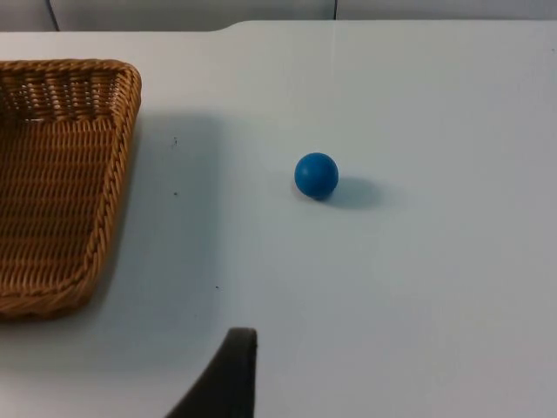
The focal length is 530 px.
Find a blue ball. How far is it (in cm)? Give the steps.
Location: (315, 174)
Edges: (295, 165), (336, 185)
Size in pixels = sqrt((336 - 295)**2 + (185 - 165)**2) = 46 px
Real size ~ 4.3 cm
Depth = focal length * real size / size in pixels = 530 * 4.3 / 46 = 49.5 cm
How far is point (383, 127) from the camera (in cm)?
59.1
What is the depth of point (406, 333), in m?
0.426
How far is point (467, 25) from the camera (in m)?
0.729
